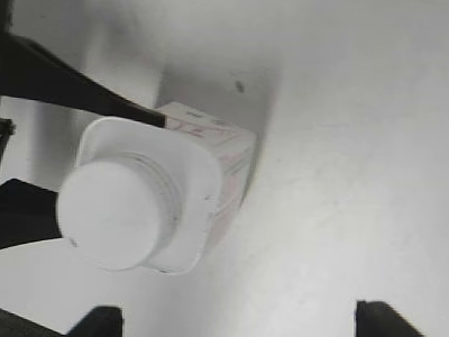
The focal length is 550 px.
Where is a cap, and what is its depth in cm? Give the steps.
Pixel: (120, 208)
Edges: (78, 167), (160, 249)
Span in the image = sqrt((160 - 78)^2 + (249 - 167)^2) = 116 px
Real span: about 3.9 cm
Depth = focal length * real span / span in the image = 550 * 3.9 / 116 = 18.5 cm
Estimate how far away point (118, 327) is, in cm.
11.6
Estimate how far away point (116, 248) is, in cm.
19.0
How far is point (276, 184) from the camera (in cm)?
30.2
